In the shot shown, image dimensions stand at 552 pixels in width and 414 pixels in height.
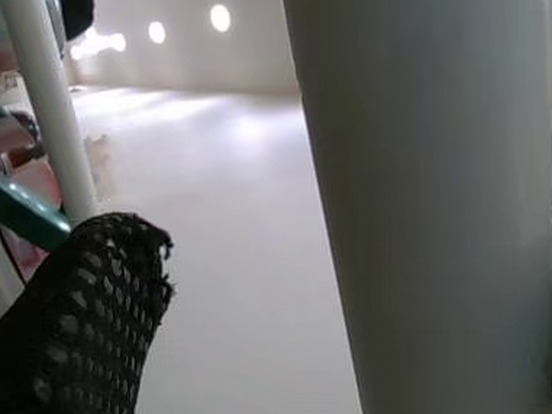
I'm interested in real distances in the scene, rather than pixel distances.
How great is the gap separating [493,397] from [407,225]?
0.027m

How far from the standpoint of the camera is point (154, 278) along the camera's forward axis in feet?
0.309

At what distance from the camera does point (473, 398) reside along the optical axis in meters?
0.076

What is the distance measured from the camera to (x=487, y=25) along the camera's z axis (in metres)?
0.061

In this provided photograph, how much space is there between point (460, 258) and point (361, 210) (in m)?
0.013

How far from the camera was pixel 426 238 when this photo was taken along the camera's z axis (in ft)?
0.225

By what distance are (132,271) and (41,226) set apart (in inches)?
35.03

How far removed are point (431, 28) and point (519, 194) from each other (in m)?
0.023

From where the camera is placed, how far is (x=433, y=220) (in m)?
0.068

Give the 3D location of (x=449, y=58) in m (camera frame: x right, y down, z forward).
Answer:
(0.018, -0.016, 0.061)

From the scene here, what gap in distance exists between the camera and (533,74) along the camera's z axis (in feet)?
0.216

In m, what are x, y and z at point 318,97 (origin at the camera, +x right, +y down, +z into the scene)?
(0.005, -0.013, 0.071)

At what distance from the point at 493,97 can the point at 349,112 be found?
0.016 m

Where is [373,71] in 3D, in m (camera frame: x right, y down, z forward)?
(0.011, -0.015, 0.064)

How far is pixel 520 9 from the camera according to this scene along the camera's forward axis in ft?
0.207

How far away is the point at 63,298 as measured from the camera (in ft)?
0.236

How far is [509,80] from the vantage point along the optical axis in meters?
0.064
